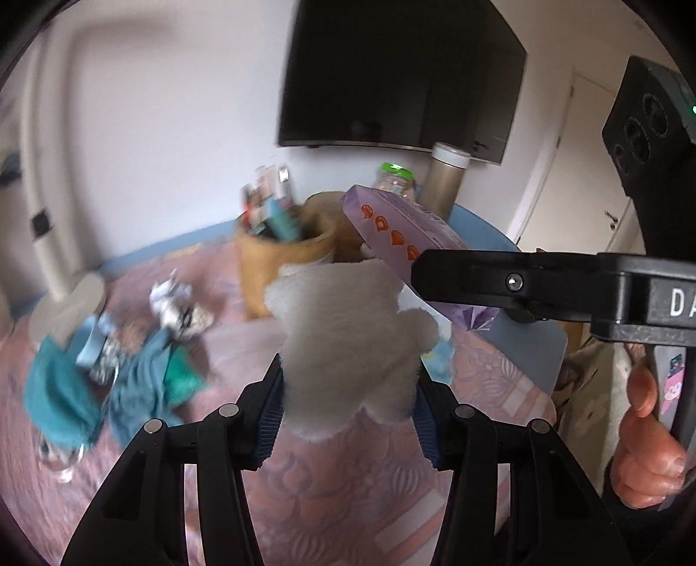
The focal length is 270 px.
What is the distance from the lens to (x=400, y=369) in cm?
10.6

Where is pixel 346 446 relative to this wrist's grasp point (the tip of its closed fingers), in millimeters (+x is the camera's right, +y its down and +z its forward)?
(1, 95, 68)

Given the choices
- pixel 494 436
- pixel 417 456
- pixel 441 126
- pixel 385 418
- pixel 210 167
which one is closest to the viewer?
pixel 494 436

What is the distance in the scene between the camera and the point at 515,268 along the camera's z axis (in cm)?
6.7

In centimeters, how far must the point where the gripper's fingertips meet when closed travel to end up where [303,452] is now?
11.8

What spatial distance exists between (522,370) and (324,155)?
51.9 cm

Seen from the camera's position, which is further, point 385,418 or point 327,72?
point 327,72

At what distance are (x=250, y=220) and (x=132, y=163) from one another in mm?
280

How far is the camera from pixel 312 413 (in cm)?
9.8

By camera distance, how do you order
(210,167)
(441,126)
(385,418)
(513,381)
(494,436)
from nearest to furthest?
1. (494,436)
2. (385,418)
3. (513,381)
4. (210,167)
5. (441,126)

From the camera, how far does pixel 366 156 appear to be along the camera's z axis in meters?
0.569

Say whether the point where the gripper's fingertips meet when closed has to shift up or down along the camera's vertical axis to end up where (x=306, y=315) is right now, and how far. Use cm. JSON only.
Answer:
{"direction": "up", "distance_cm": 2.4}

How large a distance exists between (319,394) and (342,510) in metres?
0.139

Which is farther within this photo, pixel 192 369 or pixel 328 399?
pixel 192 369

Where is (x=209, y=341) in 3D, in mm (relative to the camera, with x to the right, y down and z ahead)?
(-143, 52, 252)

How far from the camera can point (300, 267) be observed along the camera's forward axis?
0.204 metres

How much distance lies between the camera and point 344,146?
0.516 m

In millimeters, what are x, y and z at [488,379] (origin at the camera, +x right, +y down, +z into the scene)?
(166, 103, 268)

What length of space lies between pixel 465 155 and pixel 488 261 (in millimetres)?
417

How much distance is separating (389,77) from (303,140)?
201 mm

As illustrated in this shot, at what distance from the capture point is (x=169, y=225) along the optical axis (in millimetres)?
376

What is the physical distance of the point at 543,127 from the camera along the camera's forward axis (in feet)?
3.969

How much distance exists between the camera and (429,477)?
18.2cm

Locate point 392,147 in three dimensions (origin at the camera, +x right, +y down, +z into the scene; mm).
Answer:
(92, -282, 467)

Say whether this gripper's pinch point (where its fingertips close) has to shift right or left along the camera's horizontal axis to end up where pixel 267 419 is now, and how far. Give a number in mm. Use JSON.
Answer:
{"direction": "left", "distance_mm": 26}

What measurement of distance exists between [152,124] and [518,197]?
219.3cm

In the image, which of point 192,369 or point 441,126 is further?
point 441,126
